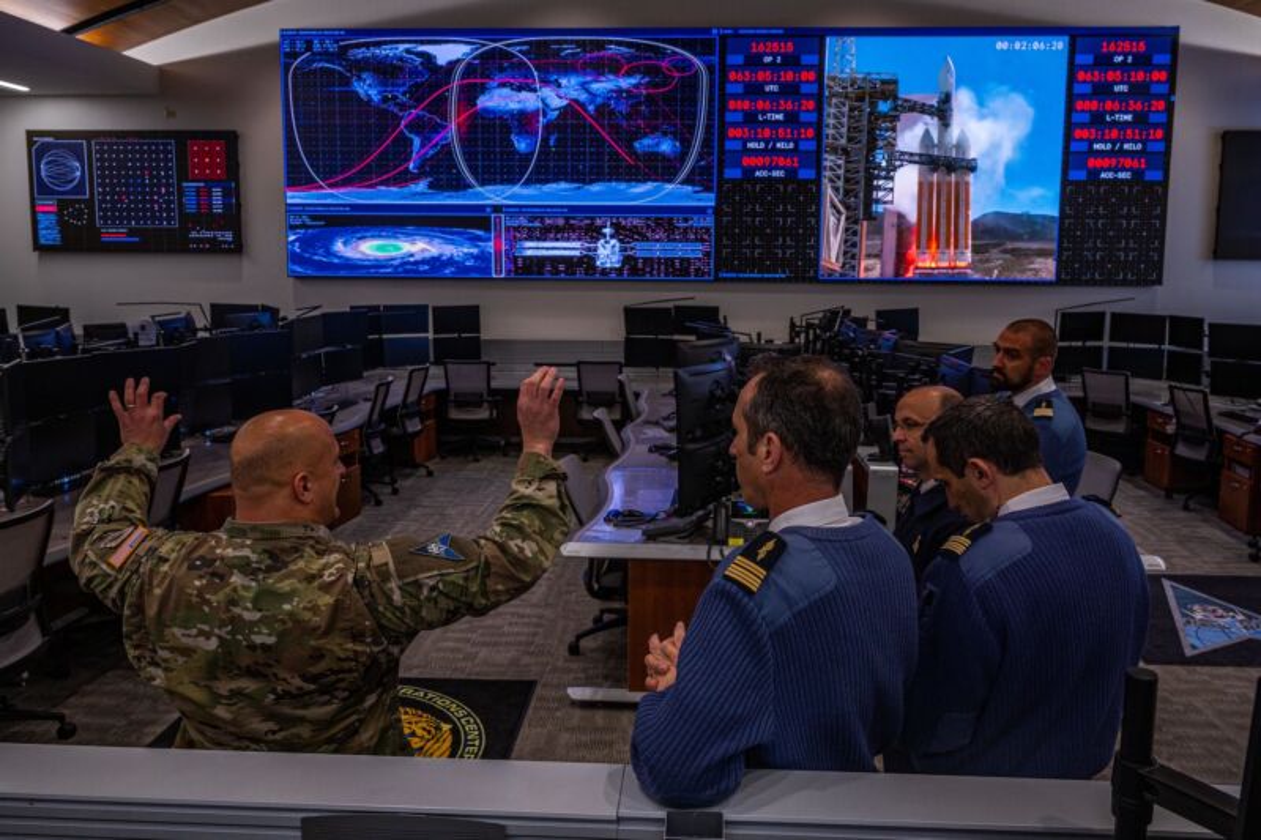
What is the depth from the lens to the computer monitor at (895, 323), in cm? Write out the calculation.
Edges: (875, 323), (919, 323)
Physical size across the view ≈ 39.1 cm
Apparent size = 919 - 875 = 44 px
Focal length ≈ 960 px
Depth = focal length × physical size / apparent size = 960 × 39.1 / 44 = 853.1 cm
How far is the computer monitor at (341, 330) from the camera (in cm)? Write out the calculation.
Edges: (322, 328), (367, 328)
Physical size across the view ≈ 36.2 cm
Apparent size = 367 - 322 = 45 px
Depth = focal length × physical size / apparent size = 960 × 36.2 / 45 = 772.3 cm
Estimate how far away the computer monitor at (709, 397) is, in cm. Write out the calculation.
Edges: (706, 363), (706, 440)
Physical size across the view ≈ 26.1 cm
Apparent size = 440 - 363 = 77 px
Depth = focal length × physical size / apparent size = 960 × 26.1 / 77 = 325.4 cm
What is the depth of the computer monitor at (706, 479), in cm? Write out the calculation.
Edges: (731, 434), (677, 513)
Physical size across the view ≈ 31.5 cm
Apparent size = √((731 - 677)² + (513 - 434)²) = 96 px
Depth = focal length × physical size / apparent size = 960 × 31.5 / 96 = 315.0 cm
